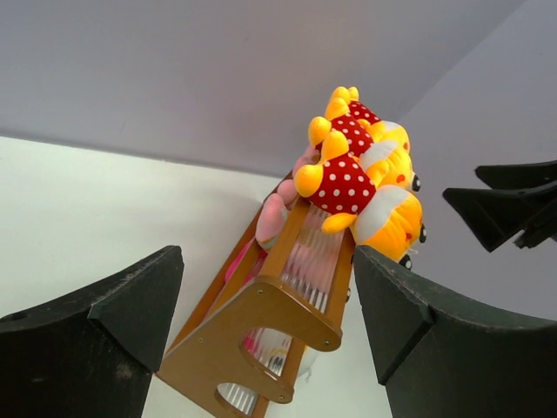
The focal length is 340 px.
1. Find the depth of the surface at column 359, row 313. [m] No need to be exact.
Maybe 0.85 metres.
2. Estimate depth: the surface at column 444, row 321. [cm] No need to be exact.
That's 7 centimetres.
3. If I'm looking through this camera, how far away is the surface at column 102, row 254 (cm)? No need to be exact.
55 centimetres, roughly.
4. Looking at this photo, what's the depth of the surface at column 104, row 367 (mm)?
87 millimetres from the camera.
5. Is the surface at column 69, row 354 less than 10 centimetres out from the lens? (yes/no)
Yes.
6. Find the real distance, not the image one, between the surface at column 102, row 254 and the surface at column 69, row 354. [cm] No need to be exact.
Just about 54 centimetres.
